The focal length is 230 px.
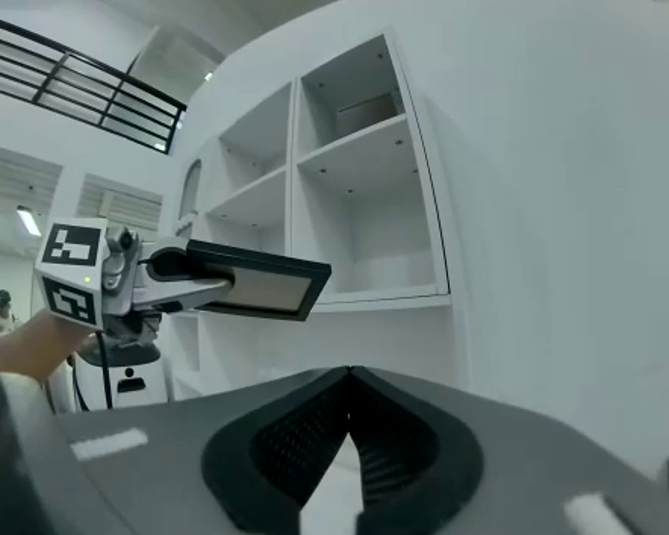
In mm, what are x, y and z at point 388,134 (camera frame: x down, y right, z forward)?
(-257, 100, 392)

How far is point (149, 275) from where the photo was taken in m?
0.20

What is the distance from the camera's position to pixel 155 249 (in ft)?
0.75

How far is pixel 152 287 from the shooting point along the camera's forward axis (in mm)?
198

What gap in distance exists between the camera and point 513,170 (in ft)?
1.41

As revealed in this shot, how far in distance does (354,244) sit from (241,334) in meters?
0.50

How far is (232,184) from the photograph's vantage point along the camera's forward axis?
818mm

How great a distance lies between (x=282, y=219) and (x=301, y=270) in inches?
23.13

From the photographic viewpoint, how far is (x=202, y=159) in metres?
0.79

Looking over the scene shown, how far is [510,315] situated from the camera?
416mm

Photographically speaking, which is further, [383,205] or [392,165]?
[383,205]

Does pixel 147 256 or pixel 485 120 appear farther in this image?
pixel 485 120

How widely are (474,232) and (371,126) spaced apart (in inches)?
13.20

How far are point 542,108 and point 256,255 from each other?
29.58 inches

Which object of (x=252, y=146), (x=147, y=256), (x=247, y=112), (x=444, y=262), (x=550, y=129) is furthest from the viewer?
(x=252, y=146)

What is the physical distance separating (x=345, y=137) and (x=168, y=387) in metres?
1.74

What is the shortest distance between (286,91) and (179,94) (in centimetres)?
316.9

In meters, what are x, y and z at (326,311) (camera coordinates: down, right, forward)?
(0.075, -0.015, 0.389)

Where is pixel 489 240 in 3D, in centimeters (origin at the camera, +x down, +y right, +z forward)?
(-6.1, 35.8, 45.8)

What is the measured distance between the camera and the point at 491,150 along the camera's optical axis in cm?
46.0

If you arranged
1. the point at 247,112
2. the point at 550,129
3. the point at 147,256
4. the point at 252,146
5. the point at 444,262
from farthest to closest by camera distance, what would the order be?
the point at 252,146
the point at 247,112
the point at 550,129
the point at 444,262
the point at 147,256

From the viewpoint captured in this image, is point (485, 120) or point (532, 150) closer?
point (532, 150)

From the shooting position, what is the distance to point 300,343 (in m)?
0.73
